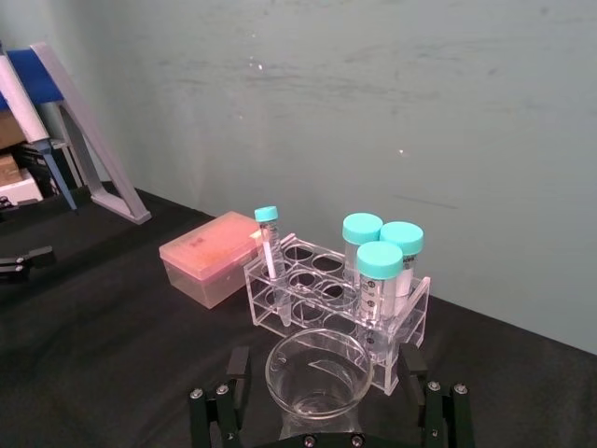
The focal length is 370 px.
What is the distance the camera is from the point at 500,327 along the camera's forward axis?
0.350 m

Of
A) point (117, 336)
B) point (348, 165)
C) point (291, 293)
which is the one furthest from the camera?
point (348, 165)

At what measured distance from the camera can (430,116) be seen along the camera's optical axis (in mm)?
589

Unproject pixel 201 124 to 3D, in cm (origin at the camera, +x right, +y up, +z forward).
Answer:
(-25.2, 26.1, 95.7)

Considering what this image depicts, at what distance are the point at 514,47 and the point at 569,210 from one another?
244 mm

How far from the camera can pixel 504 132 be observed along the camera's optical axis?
0.534 metres

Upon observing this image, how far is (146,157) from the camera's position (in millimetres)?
1201

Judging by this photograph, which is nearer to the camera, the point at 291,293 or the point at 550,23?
the point at 291,293

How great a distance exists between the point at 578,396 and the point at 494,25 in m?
0.450

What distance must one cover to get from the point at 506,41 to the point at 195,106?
708mm

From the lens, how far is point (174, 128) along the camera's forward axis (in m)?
1.034

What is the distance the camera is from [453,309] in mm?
374

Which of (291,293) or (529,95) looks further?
(529,95)

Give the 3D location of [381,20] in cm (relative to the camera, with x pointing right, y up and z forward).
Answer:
(13.1, 32.1, 57.1)

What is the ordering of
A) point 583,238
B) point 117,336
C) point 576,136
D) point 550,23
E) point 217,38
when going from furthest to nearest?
point 217,38 > point 583,238 > point 576,136 > point 550,23 > point 117,336

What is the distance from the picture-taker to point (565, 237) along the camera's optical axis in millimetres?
544

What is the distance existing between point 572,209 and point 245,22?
26.08 inches

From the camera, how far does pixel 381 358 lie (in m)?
0.294

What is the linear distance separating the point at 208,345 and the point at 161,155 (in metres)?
0.908

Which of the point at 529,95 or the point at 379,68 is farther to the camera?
the point at 379,68

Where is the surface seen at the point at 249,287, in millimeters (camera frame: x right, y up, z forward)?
(-47, -62, 363)

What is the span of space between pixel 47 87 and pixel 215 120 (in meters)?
0.442

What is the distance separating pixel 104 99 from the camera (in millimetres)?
1213
